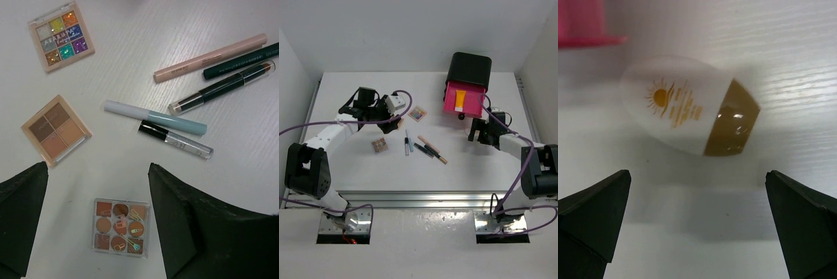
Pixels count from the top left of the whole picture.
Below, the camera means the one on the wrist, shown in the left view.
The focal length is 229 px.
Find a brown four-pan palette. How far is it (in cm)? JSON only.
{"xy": [56, 130], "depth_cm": 29.3}
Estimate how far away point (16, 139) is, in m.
0.307
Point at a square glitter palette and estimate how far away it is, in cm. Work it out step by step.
Pixel: (61, 36)
Endpoints: (35, 46), (85, 27)
Size in the image = √((85 − 35)² + (46 − 27)²) = 53 px
True size ≈ 7.1 cm
Distance = focal length × true size / size in the image = 229 × 7.1 / 53 = 30.7 cm
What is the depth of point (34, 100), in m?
0.304
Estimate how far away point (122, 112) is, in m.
0.280
